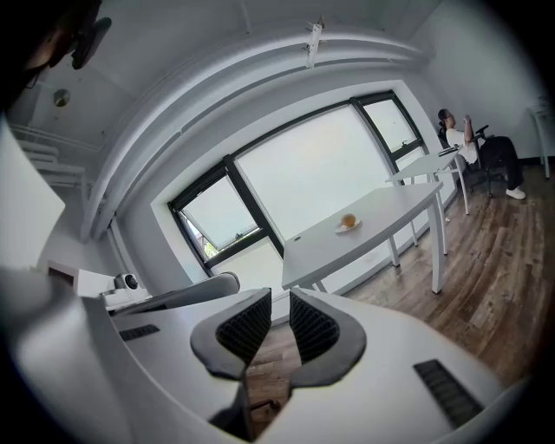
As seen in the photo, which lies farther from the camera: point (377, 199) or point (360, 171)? Point (360, 171)
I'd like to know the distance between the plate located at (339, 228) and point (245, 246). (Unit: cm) 98 cm
